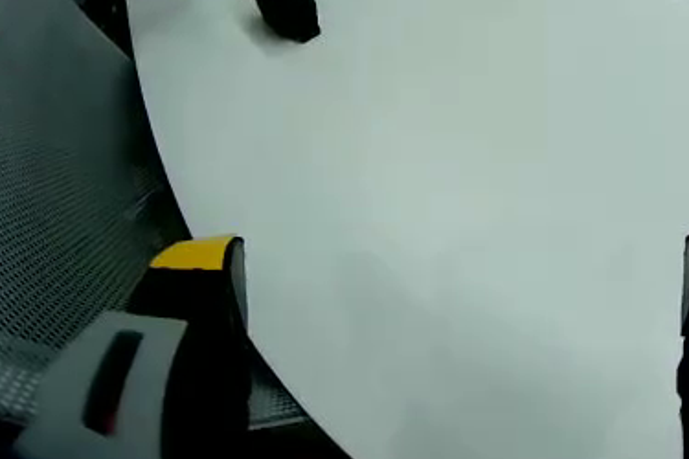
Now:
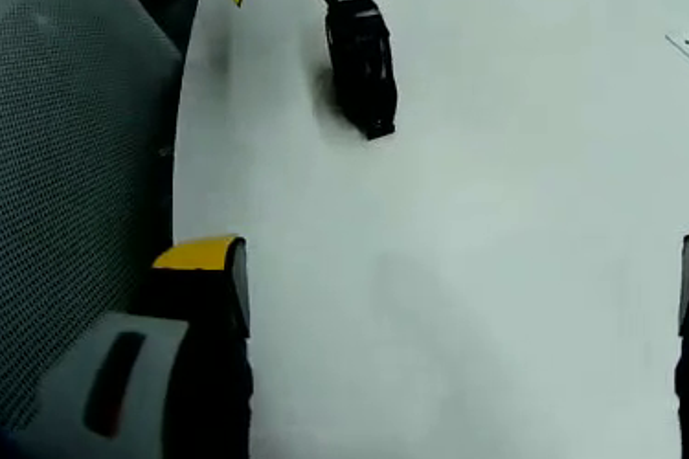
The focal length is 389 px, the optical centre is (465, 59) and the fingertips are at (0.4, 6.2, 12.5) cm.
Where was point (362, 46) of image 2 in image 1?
out of view
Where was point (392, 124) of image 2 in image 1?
[318, 27]
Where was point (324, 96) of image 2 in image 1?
[259, 32]
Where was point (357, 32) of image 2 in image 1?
out of view
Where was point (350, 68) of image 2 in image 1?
out of view
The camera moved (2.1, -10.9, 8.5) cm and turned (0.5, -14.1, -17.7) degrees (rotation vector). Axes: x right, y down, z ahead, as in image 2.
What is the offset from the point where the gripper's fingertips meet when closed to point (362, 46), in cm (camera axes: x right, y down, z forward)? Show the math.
Match in image 1: out of view, so can't triangulate
Depth ≈ 28.4 cm
Right of the camera ≈ -7.7 cm
Down from the camera ≈ -0.9 cm
From the fingertips = (right, down, depth) - fingertips = (-7.7, -0.9, 28.4) - (0.4, 6.2, 12.5) = (-8.1, -7.1, 15.9) cm
Would the fingertips close on that exact spot? no
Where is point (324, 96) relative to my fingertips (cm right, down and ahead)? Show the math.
Match in image 1: (259, 32)
Lens distortion: too large to triangulate
Depth ≈ 33.2 cm
Right of the camera ≈ -12.7 cm
Down from the camera ≈ 3.3 cm
From the fingertips = (right, down, depth) - fingertips = (-12.7, 3.3, 33.2) - (0.4, 6.2, 12.5) = (-13.1, -2.9, 20.7) cm
Would the fingertips close on that exact spot? no
